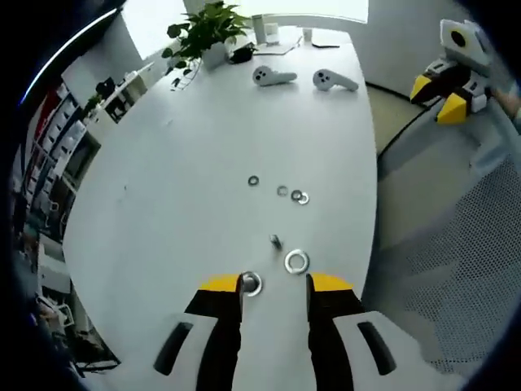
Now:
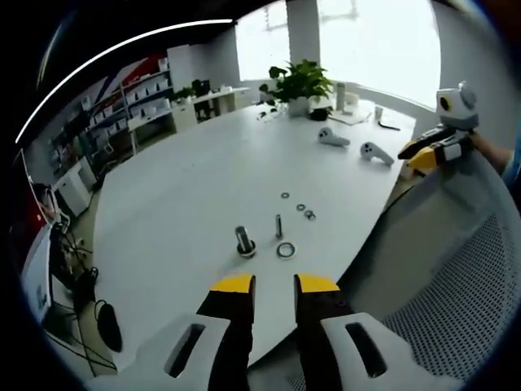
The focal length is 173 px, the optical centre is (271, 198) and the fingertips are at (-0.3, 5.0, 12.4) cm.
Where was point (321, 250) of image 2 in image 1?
[335, 240]
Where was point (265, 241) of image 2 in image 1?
[265, 260]
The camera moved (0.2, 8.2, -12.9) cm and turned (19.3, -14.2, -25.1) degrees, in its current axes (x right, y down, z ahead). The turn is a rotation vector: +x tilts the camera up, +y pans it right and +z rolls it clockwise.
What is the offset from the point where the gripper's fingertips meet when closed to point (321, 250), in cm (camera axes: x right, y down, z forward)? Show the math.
Same point in image 1: (335, 240)
Lens distortion: small
Without the rotation = (335, 240) rotated by (-19.3, 14.2, 25.1) degrees = (359, 365)
Disparity in y = 365 - 250 = 115 px
Pixels from centre = 365 - 198 = 167 px
Depth = (focal length × move down - pixels from centre × move ahead) / disparity = (173 × 8.2 - 167 × (-12.9)) / 115 = (1418.6 - (-2154.3)) / 115 = 3572.9 / 115 = 31.1 cm
Right of the camera ≈ 9.6 cm
Down from the camera ≈ 10.0 cm
Offset = (right, down, depth) - fingertips = (9.6, 10.0, 31.1) - (-0.3, 5.0, 12.4) = (9.9, 5.0, 18.7) cm
Is that point where the fingertips would close? no
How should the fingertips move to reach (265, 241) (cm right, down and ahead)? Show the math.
Same point in image 1: (265, 260)
Lens distortion: small
Without the rotation = (265, 260) rotated by (-19.3, 14.2, 25.1) degrees = (265, 336)
Disparity in y = 336 - 241 = 95 px
Pixels from centre = 336 - 198 = 138 px
Depth = (focal length × move down - pixels from centre × move ahead) / disparity = (173 × 8.2 - 138 × (-12.9)) / 95 = (1418.6 - (-1780.2)) / 95 = 3198.8 / 95 = 33.7 cm
Right of the camera ≈ -1.2 cm
Down from the camera ≈ 8.6 cm
Offset = (right, down, depth) - fingertips = (-1.2, 8.6, 33.7) - (-0.3, 5.0, 12.4) = (-0.9, 3.6, 21.3) cm
Is that point where the fingertips would close? no
